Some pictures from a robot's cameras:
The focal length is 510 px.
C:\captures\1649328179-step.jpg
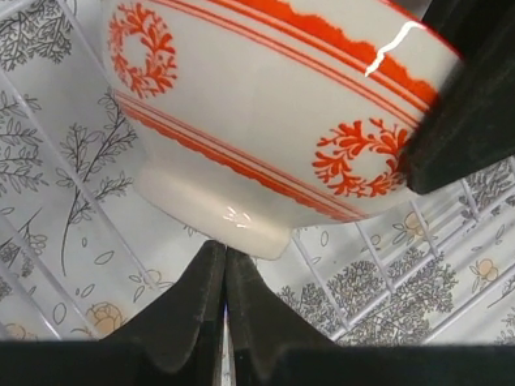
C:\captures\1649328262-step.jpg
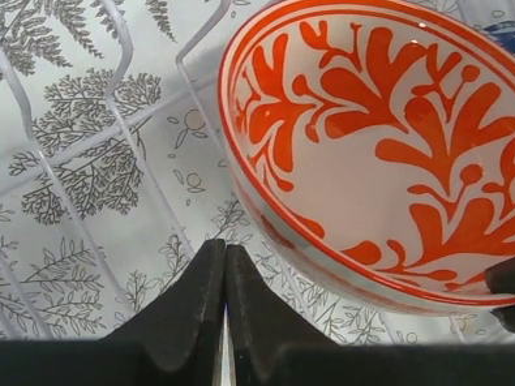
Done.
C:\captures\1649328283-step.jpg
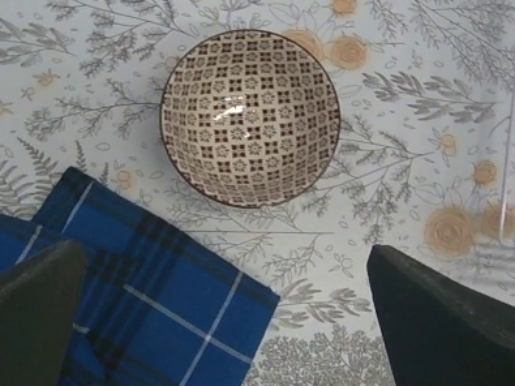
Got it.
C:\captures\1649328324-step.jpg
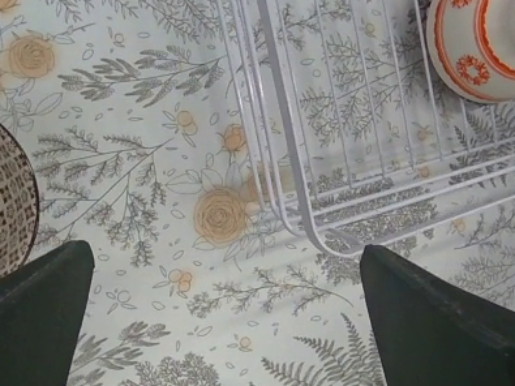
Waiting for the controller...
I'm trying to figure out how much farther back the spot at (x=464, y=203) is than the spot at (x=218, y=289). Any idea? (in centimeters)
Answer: 8.8
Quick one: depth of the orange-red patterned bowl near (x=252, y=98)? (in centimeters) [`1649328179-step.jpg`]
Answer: 10.2
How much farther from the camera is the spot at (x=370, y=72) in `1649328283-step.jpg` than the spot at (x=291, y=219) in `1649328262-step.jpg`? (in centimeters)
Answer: 28.6
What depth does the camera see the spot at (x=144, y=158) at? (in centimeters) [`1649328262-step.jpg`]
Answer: 21.3
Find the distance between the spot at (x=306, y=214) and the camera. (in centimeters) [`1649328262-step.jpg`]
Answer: 16.8
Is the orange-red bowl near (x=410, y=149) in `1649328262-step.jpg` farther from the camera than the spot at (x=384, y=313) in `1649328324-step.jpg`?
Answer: Yes.
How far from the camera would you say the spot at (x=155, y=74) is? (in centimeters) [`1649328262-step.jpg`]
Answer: 21.1
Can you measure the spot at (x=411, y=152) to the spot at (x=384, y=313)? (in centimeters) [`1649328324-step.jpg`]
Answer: 30.9
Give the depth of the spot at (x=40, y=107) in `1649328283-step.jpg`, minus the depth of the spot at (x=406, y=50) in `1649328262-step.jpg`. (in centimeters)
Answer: 19.3
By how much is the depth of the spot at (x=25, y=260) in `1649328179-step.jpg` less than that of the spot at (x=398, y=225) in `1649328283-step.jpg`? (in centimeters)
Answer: 19.2
